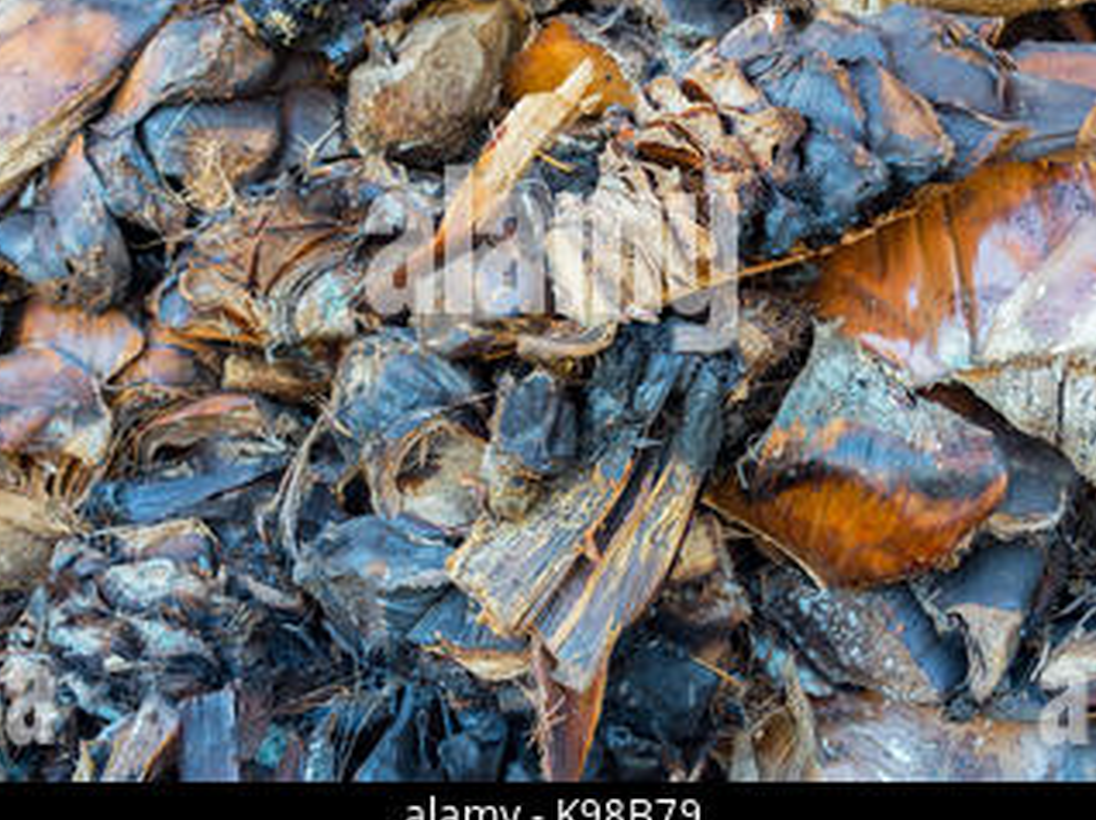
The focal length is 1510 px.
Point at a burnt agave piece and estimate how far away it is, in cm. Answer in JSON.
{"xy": [866, 473], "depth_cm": 106.1}
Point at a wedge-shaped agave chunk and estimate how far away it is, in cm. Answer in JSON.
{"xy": [1080, 239], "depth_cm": 106.6}
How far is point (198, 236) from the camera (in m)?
1.26
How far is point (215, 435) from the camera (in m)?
1.31
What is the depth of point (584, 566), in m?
1.05
